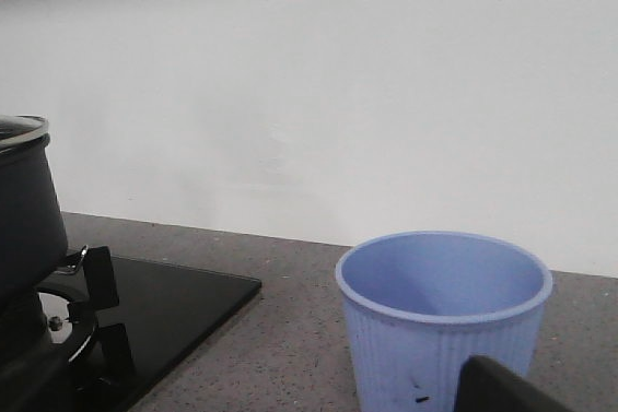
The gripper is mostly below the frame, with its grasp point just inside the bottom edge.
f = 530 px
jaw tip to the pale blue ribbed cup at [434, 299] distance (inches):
6
